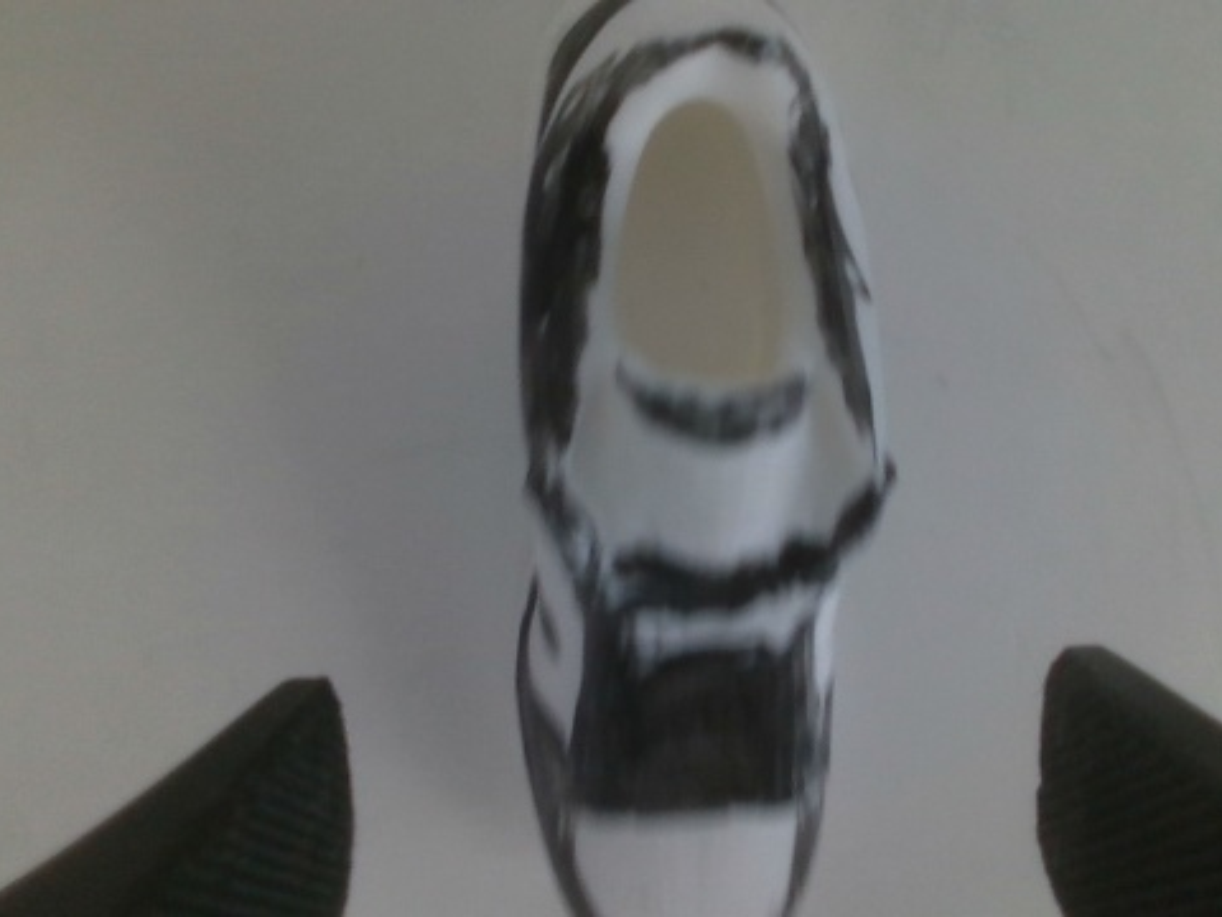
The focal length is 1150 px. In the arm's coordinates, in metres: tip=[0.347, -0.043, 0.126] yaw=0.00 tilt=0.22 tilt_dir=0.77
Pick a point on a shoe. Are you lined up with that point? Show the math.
Shoe: at (693, 510)
Going straight down, the gripper lands at: (644, 611)
Error right in the image ≈ 0.007 m
Error up in the image ≈ 0.015 m
Image right, in the arm's axes = (cos(yaw), sin(yaw)) = (cos(0.00), sin(0.00)) = (1.000, 0.000)
Image up, in the arm's axes = (-sin(yaw), cos(yaw)) = (0.000, 1.000)
Move = error right · image right + error up · image up = 0.007 · (1.000, 0.000) + 0.015 · (0.000, 1.000) = (0.007, 0.015) m
Goal = tip + move = (0.347, -0.043) + (0.007, 0.015) = (0.354, -0.028) m
Length of the move = √(0.007² + 0.015²) = 0.017 m
Lined up (within 0.02 m)? 0.017 < 0.02, so yes
